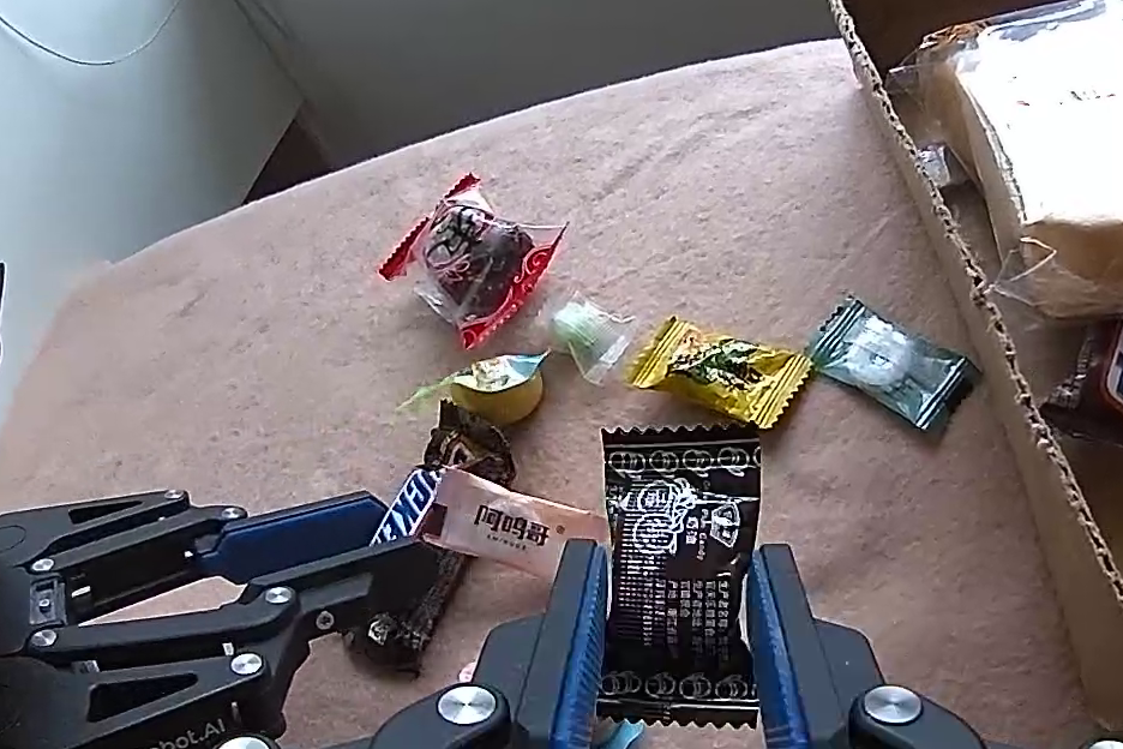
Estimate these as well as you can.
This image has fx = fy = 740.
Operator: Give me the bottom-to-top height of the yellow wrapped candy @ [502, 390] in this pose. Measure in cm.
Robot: 2.6 cm
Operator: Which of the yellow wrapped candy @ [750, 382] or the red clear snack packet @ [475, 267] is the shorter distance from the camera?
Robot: the yellow wrapped candy
